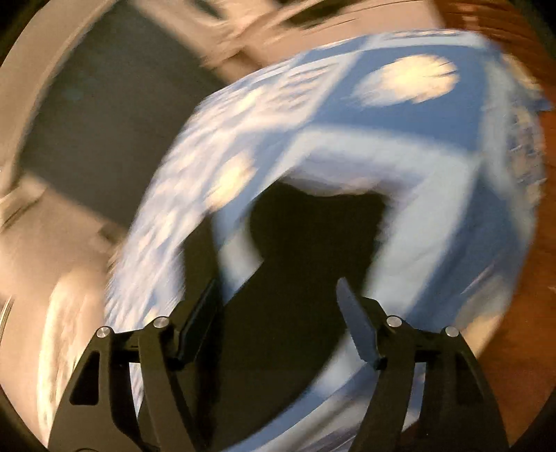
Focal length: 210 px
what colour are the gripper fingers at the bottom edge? black
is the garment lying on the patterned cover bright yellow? No, the garment is very dark, close to black.
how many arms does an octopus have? eight
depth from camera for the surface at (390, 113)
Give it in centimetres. 19.4
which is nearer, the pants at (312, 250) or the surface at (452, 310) surface at (452, 310)
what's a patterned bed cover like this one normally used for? covering a bed and keeping warm
